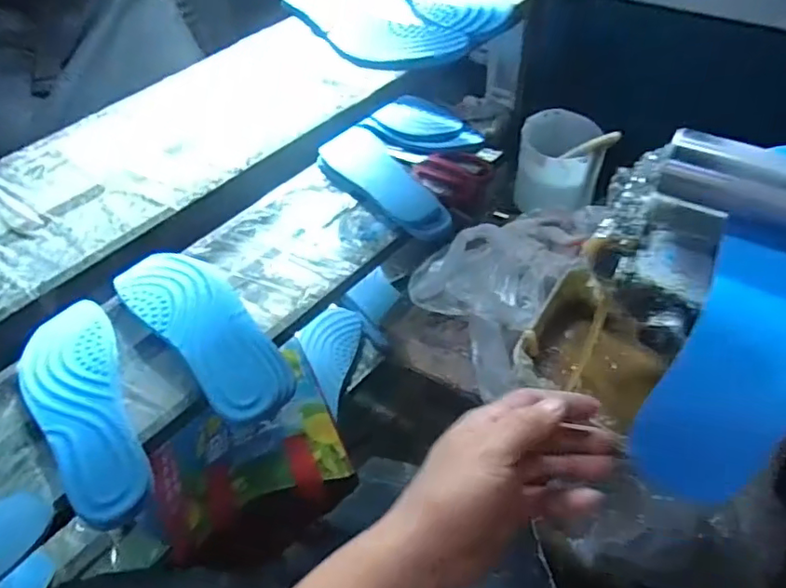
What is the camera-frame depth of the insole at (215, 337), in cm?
59.0
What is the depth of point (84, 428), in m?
0.538
